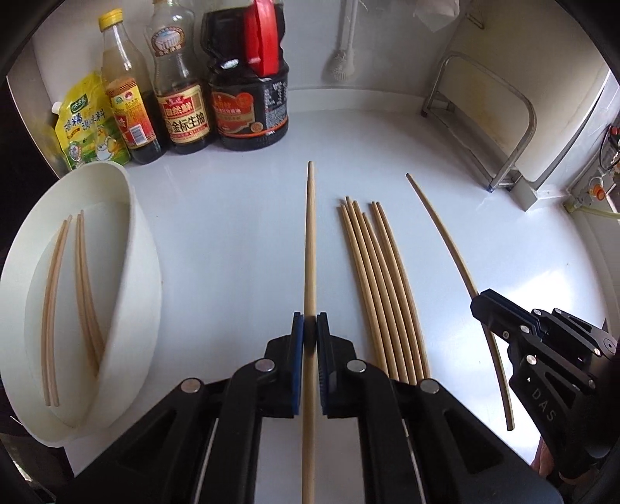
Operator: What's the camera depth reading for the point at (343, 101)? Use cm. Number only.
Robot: 33.8
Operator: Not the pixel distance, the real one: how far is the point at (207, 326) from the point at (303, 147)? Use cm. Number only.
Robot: 24.5
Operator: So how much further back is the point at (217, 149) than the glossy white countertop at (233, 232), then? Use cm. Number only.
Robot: 6.1
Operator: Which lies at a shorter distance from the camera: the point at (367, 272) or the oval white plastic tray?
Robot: oval white plastic tray
